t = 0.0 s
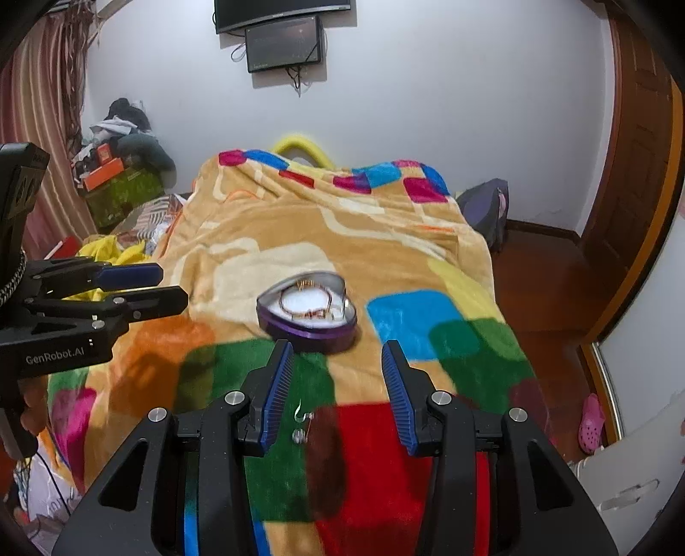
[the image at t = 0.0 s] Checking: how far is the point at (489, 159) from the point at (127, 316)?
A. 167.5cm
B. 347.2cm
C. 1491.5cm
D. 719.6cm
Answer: A
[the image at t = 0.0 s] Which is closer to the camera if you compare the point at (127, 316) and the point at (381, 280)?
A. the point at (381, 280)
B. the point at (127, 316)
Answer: B
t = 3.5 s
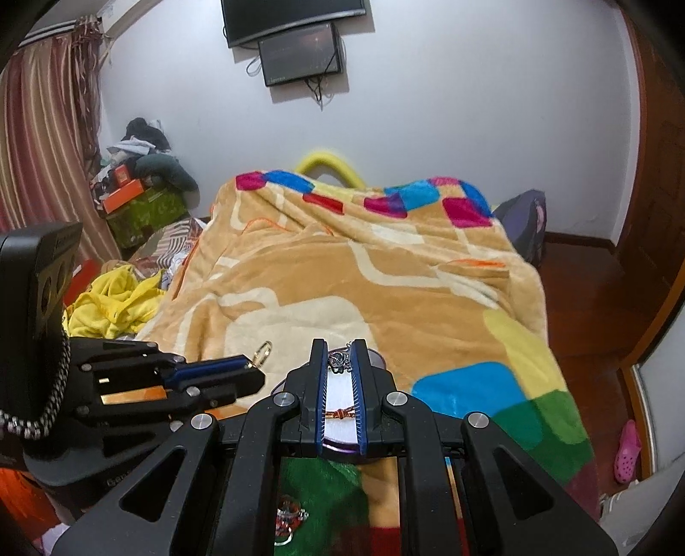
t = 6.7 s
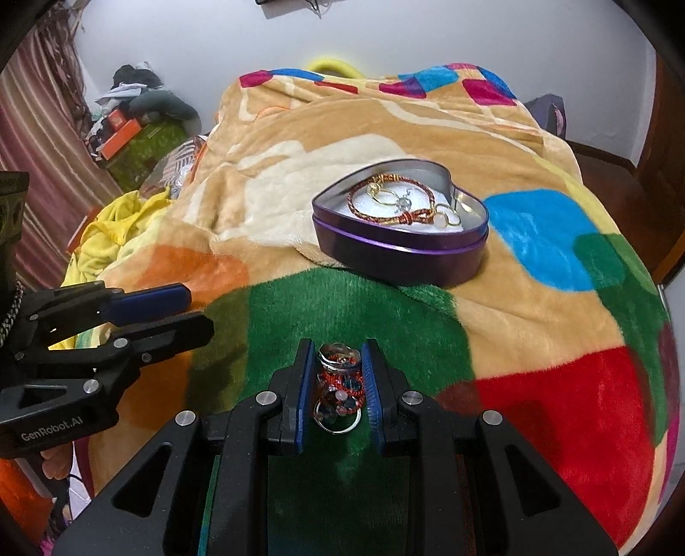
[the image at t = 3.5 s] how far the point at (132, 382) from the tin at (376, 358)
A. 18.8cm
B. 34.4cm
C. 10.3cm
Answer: A
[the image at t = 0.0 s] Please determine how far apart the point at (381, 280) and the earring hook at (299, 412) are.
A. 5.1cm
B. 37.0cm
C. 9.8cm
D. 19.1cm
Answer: D
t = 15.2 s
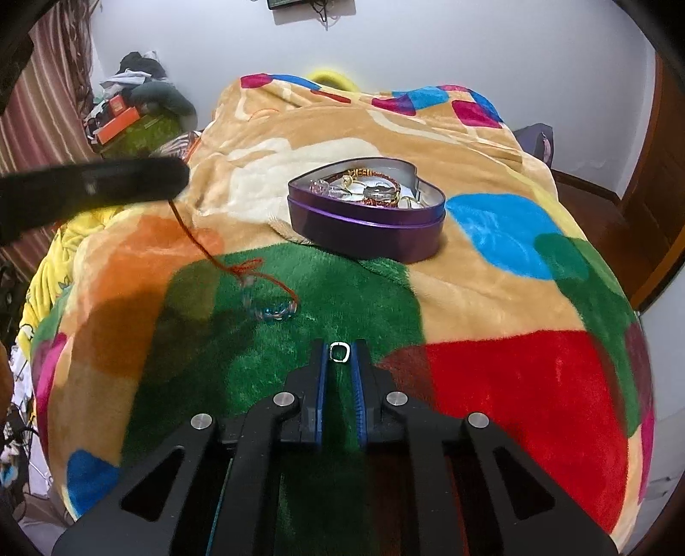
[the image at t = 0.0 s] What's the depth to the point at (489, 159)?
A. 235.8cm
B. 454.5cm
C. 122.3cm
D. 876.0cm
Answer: C
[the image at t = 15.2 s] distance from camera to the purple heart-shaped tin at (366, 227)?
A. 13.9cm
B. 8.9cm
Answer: A
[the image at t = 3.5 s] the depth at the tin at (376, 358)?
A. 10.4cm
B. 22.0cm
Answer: B
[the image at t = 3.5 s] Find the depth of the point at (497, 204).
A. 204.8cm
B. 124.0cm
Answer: B
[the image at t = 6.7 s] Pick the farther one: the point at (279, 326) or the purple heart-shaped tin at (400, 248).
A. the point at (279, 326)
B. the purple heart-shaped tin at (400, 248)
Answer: A
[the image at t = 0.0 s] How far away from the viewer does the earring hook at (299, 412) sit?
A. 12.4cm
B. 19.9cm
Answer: B
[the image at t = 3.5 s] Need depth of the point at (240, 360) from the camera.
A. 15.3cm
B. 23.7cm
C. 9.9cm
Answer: A
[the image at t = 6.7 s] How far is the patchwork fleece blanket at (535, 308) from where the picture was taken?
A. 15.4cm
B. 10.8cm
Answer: B
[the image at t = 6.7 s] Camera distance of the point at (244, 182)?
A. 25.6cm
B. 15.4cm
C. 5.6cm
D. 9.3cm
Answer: A
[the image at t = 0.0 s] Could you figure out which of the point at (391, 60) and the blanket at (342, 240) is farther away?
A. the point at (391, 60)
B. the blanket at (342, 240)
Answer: A
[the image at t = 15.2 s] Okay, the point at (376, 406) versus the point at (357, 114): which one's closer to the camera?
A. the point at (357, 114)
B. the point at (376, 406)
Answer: B
